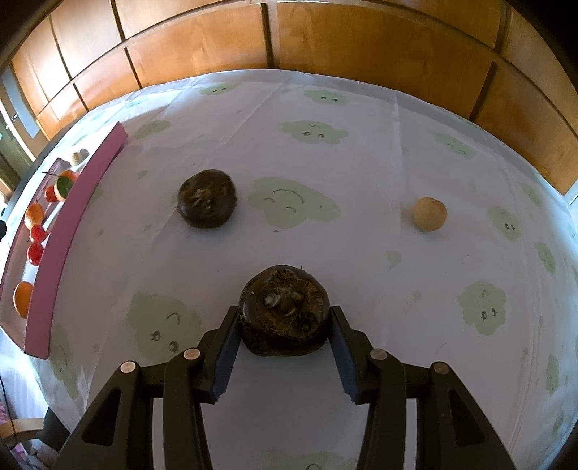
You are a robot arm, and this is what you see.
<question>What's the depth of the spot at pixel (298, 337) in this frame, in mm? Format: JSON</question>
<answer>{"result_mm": 98}</answer>
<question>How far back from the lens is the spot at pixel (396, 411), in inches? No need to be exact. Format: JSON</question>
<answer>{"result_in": 2}</answer>
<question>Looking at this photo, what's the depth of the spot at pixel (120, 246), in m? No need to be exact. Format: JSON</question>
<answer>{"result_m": 0.15}</answer>
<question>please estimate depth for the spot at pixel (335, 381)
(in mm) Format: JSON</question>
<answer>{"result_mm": 105}</answer>
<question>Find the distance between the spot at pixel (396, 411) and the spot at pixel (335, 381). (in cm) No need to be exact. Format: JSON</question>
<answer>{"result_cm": 6}</answer>
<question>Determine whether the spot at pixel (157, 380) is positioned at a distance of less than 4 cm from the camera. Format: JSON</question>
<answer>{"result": false}</answer>
